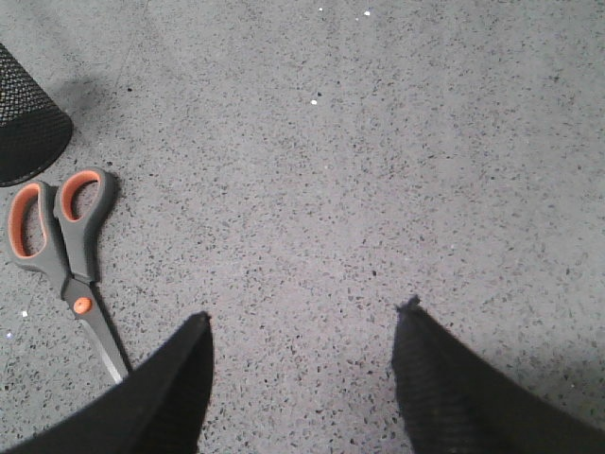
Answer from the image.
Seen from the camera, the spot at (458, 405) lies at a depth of 7.5 cm.
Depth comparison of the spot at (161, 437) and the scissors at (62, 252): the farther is the scissors at (62, 252).
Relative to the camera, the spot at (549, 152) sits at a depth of 26.7 cm.
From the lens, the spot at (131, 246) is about 29.9 cm away.
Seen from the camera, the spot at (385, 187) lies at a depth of 27.9 cm.
